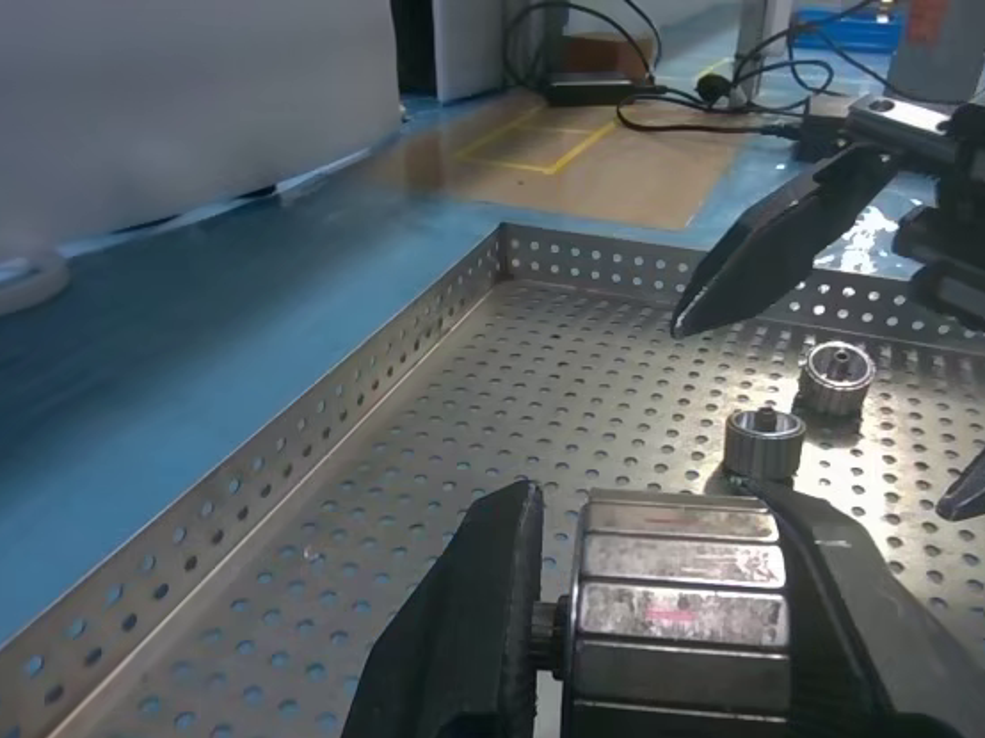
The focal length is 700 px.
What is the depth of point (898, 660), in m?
0.06
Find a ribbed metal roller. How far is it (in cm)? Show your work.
Position in the image: (678, 594)
Endpoints: (566, 649), (788, 661)
Size in pixels = sqrt((788 - 566)^2 + (661 - 649)^2) = 222 px
Actual size ≈ 2.4 cm
Depth = focal length * actual size / size in pixels = 700 * 2.4 / 222 = 7.6 cm
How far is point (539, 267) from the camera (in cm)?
49.2
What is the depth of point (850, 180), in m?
0.17
